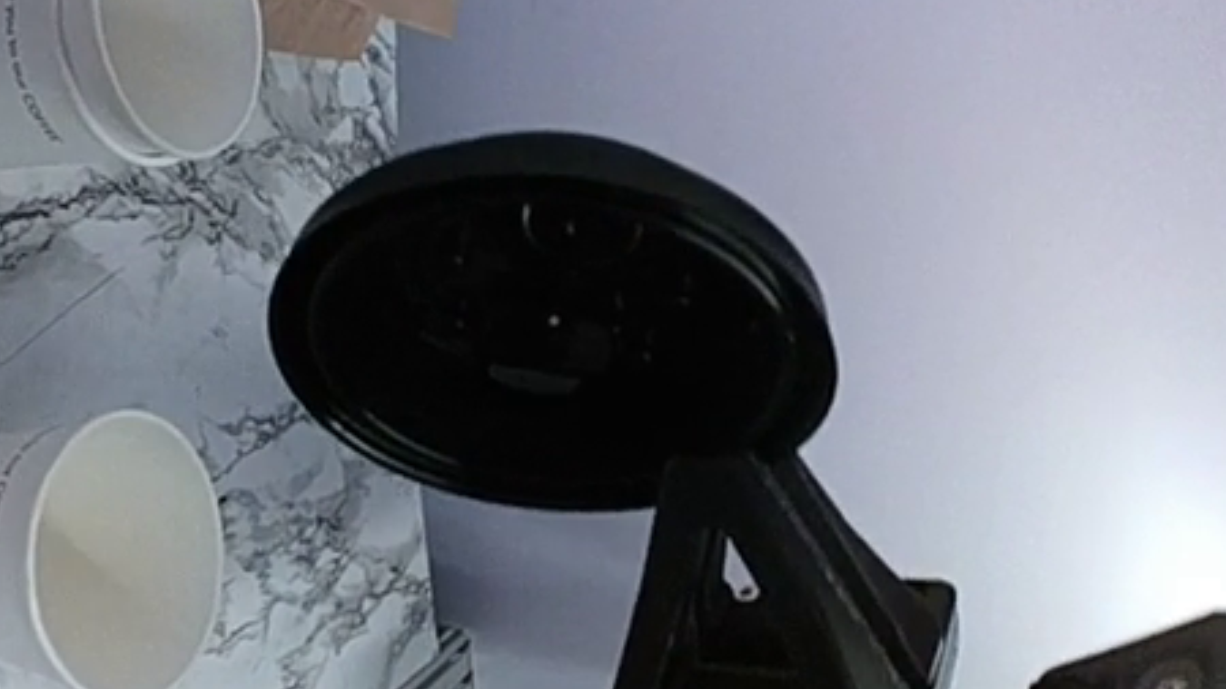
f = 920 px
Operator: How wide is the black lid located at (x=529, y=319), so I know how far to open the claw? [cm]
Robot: About 8.5 cm
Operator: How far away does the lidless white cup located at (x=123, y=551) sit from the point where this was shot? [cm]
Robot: About 26.9 cm
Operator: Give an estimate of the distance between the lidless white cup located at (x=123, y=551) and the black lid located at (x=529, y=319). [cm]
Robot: About 21.0 cm
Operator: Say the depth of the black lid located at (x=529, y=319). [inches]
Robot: About 6.1 in
